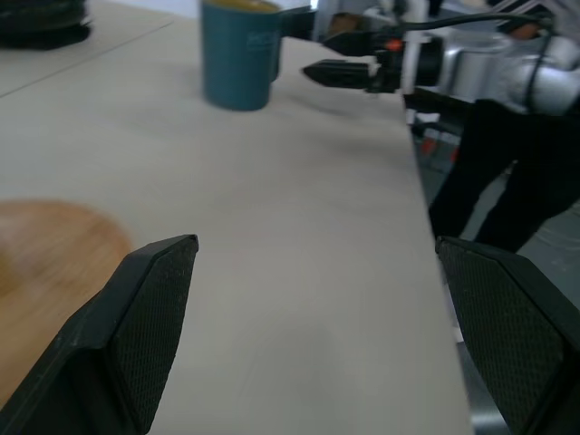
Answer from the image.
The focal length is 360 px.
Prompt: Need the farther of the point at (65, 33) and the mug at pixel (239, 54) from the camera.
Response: point at (65, 33)

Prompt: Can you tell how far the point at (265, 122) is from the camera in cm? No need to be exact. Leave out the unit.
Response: 38

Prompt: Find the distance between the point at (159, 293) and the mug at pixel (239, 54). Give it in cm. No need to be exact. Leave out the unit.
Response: 32

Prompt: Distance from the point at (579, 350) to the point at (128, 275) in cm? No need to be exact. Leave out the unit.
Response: 8

